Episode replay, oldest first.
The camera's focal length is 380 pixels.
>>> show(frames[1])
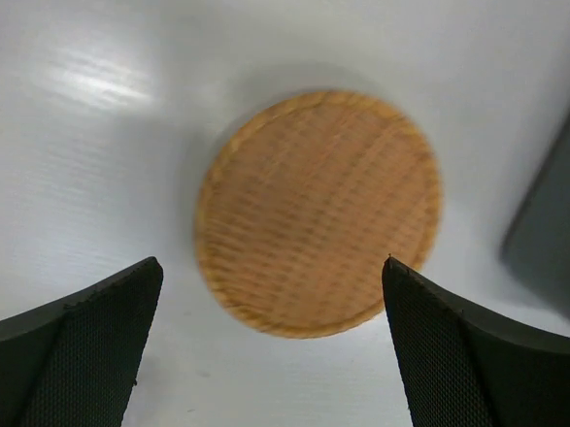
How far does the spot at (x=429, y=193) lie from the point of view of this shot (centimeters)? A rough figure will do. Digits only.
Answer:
29
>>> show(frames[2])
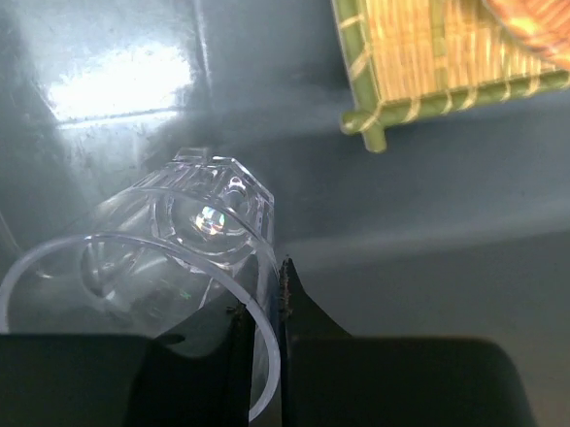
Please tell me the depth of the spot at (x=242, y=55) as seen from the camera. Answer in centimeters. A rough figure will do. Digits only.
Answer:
16
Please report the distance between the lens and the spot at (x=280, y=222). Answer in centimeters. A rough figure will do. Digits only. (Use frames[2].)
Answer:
20
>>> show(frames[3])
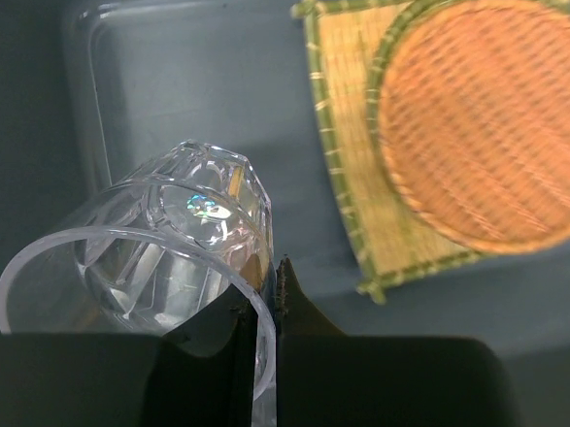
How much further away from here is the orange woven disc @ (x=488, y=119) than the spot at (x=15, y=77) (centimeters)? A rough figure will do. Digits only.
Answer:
6
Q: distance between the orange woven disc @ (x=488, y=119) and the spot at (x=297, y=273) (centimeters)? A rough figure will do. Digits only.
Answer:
17
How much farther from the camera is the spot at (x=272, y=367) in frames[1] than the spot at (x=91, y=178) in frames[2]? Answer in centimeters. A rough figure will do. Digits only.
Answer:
14
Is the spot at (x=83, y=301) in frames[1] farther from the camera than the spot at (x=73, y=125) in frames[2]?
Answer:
No.
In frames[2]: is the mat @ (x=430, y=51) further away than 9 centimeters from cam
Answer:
Yes.
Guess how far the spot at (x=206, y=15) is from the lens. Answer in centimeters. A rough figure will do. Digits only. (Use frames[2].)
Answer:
15
